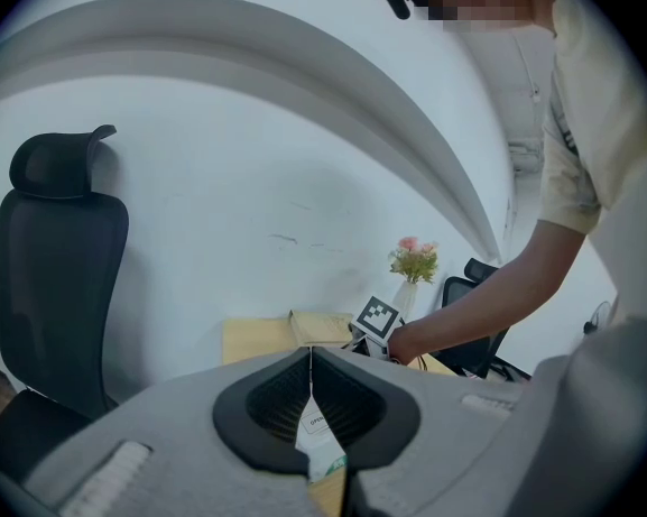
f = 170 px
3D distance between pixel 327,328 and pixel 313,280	15.6 centimetres
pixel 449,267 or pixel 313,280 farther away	Pixel 449,267
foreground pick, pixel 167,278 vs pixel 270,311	Pixel 167,278
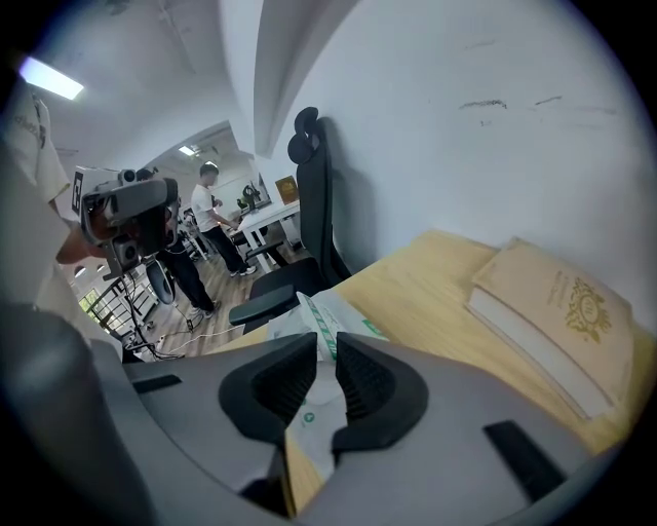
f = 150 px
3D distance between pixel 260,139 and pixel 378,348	187.3 centimetres
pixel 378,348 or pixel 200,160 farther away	Pixel 200,160
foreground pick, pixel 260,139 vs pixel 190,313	Pixel 260,139
